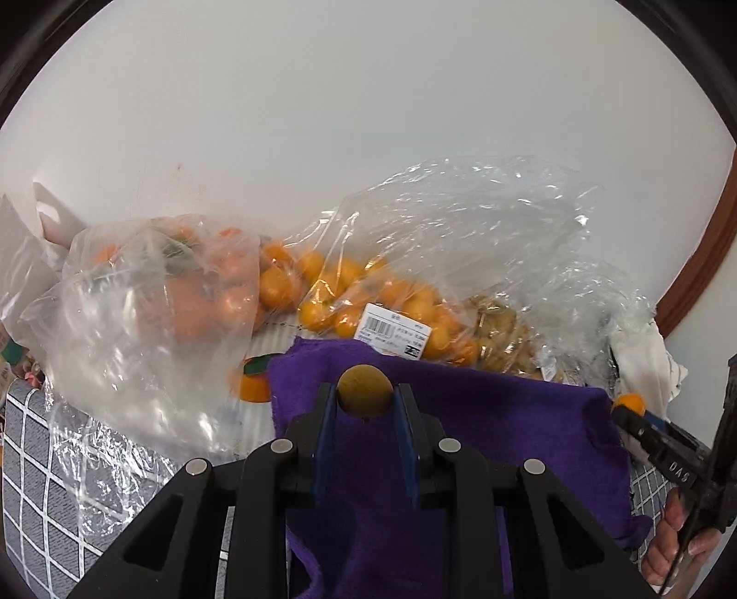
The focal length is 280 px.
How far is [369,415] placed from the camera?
117 mm

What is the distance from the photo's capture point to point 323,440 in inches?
3.15

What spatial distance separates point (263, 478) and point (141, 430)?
14.6 cm

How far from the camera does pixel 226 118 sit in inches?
7.43

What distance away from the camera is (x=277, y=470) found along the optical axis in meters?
0.066

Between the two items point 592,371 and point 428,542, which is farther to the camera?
point 592,371

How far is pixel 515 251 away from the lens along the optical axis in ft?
0.845

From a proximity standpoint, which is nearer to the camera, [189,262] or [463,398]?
[189,262]

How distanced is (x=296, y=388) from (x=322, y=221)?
145 mm

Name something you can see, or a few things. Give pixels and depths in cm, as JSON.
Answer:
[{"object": "purple cloth", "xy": [498, 423], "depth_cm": 21.8}, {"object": "brown fruit", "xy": [364, 390], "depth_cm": 11.4}]

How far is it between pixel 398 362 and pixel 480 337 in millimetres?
113

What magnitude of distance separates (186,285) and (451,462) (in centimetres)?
18.7

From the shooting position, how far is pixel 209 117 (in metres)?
0.185

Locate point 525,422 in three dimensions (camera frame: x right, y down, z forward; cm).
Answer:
(15.2, 9.6, 22.4)

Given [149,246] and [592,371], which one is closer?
[149,246]

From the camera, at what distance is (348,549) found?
13.2 cm

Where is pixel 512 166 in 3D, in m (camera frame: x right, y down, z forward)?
(0.150, -0.154, 0.225)

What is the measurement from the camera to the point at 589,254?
0.255 m
